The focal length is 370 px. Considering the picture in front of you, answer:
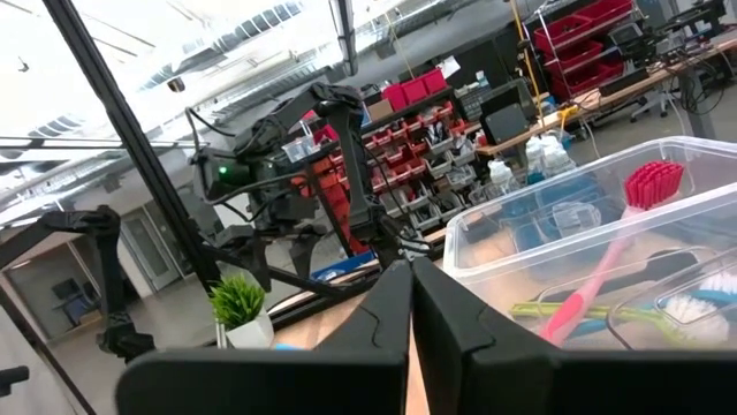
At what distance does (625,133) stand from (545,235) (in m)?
4.087

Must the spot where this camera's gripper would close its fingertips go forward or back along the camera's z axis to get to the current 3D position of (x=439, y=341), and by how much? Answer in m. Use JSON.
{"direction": "back", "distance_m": 0.035}

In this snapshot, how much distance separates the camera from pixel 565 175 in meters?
0.427

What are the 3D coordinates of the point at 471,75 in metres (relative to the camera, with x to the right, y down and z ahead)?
(1.275, -1.683, 4.660)

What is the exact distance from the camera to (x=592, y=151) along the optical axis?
137.38 inches

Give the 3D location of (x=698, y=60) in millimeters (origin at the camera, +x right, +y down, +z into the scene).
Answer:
(1929, -876, 2167)

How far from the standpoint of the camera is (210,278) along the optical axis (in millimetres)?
760

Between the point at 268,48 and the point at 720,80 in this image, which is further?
the point at 268,48

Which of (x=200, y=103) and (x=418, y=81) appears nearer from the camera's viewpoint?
(x=418, y=81)

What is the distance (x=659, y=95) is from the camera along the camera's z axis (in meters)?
3.850

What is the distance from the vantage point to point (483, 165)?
2438mm

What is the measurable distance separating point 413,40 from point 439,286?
17.209ft

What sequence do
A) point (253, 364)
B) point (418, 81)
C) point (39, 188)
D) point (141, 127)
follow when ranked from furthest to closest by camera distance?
point (39, 188)
point (418, 81)
point (141, 127)
point (253, 364)

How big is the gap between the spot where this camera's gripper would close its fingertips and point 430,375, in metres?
0.033

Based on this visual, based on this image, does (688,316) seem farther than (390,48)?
No

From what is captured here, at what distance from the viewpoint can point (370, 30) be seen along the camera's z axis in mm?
4806

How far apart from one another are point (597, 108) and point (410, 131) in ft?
3.713

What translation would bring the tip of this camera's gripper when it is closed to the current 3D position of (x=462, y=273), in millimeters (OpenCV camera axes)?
(65, 34, 194)

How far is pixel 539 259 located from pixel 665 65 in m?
2.812

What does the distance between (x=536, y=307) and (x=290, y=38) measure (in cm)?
468.1

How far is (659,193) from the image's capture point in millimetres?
366

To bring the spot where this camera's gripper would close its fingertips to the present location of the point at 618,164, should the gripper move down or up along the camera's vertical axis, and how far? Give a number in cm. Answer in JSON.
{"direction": "up", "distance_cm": 6.9}

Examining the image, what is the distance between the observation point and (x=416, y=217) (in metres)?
2.422

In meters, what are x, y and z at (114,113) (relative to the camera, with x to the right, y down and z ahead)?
(-0.495, -0.186, 0.715)

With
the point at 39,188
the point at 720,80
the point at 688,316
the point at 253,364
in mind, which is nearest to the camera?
the point at 253,364

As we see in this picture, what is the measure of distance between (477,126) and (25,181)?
4884mm

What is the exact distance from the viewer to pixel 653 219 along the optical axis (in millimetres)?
256
